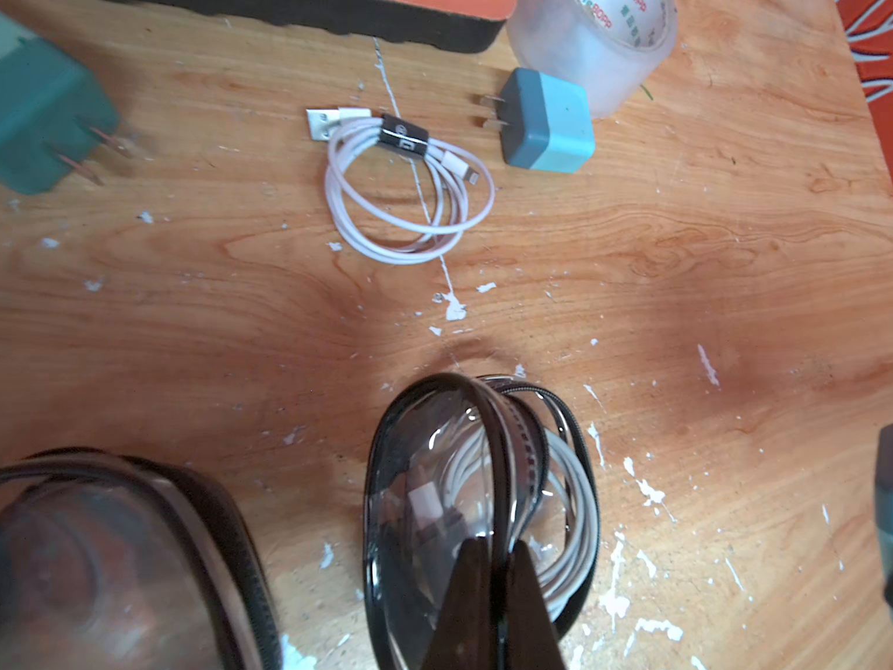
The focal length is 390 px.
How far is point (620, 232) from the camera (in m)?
0.242
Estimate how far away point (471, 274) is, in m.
0.193
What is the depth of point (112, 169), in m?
0.141
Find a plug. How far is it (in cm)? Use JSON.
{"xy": [545, 125], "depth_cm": 19.8}
